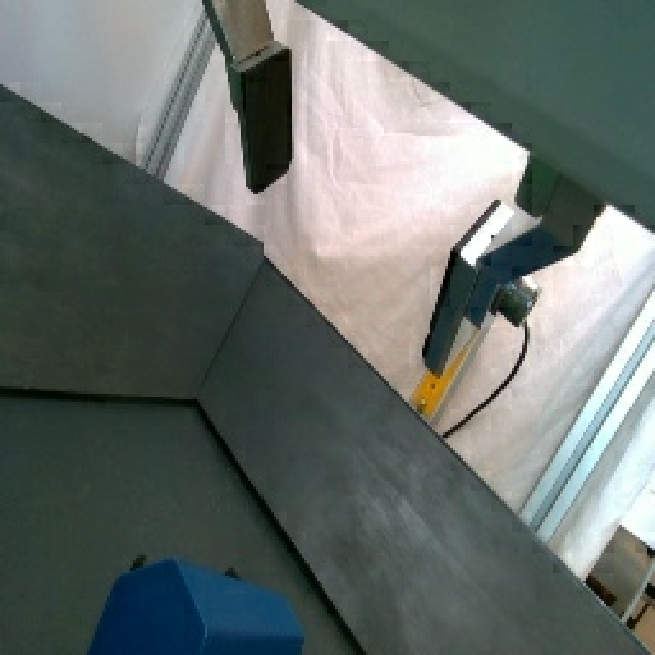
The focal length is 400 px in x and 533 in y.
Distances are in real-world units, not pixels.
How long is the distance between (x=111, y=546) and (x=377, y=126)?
2.014ft

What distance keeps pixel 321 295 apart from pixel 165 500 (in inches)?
15.08

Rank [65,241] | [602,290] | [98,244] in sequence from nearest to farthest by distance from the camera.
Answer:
1. [65,241]
2. [98,244]
3. [602,290]

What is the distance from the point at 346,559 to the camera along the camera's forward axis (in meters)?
0.417

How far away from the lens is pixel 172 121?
36.90 inches

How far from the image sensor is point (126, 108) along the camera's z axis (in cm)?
95.2

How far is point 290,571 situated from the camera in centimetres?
40.7

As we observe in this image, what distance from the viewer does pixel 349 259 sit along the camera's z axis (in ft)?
2.201

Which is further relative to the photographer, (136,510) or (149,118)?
(149,118)

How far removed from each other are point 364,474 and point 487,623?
16.3 cm

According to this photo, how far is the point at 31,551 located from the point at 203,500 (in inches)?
6.27

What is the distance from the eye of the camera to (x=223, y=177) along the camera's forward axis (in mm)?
857

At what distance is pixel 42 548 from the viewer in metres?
0.270

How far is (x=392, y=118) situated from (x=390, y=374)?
33.3 cm

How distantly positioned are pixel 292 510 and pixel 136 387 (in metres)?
0.201

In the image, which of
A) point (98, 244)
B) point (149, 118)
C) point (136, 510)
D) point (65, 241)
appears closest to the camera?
point (136, 510)

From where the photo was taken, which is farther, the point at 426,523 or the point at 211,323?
the point at 211,323

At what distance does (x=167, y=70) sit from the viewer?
97.2 centimetres

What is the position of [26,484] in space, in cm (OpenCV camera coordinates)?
(-21.9, 8.7, 29.6)

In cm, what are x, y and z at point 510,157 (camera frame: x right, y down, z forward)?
(27.8, -18.9, 58.0)

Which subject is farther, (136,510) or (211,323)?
(211,323)

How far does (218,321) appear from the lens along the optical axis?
559 millimetres

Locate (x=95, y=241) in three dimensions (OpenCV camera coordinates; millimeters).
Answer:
(-235, -70, 418)
